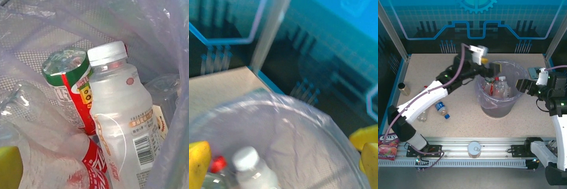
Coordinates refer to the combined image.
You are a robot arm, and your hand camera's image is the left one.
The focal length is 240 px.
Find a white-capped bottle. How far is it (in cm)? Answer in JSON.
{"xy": [120, 122], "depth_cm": 23.2}
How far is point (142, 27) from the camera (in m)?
0.248
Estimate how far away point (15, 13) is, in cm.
26.3
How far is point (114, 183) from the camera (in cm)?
26.2
